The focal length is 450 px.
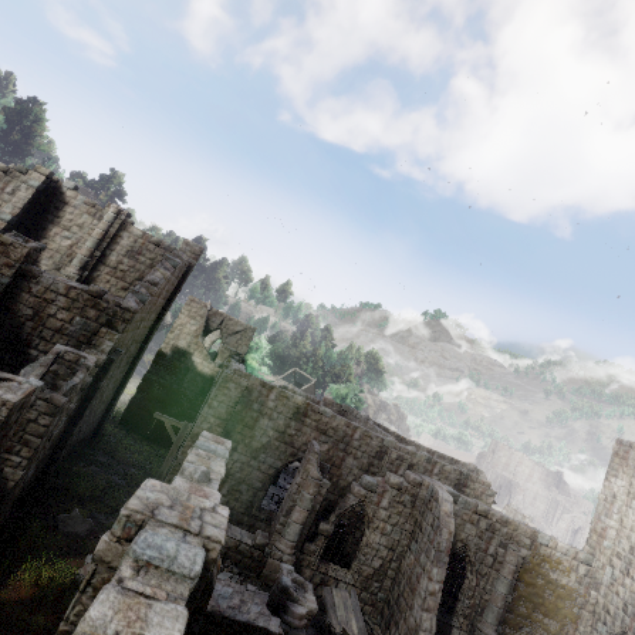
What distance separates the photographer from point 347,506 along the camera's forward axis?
68.2 feet

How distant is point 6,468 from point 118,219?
18155mm

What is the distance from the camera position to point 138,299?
2176 cm

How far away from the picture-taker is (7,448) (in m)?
14.6

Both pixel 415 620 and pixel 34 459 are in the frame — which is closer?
pixel 34 459

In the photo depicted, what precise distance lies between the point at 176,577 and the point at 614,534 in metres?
24.8

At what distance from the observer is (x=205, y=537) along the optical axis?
6029 mm

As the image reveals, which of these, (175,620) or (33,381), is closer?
(175,620)

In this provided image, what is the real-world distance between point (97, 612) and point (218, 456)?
622 centimetres

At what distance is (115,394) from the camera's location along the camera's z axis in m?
29.0

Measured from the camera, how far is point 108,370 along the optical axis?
2009 centimetres

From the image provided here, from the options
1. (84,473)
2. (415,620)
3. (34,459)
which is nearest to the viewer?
(34,459)

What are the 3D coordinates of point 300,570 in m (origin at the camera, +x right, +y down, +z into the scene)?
(-0.58, 10.61, 20.41)

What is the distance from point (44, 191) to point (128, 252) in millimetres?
5779

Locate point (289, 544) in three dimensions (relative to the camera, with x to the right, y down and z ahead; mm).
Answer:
(-1036, 9273, 19811)

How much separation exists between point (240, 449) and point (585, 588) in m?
18.1

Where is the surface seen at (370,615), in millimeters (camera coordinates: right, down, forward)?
(2398, 12731, 20615)

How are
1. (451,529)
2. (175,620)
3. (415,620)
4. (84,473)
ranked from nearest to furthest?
(175,620)
(415,620)
(451,529)
(84,473)

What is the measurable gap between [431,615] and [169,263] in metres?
20.2

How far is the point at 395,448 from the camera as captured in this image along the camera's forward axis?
82.5 feet

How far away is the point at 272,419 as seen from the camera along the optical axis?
24185 millimetres

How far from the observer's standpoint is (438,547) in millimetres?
18430

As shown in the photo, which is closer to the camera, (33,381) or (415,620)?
(33,381)
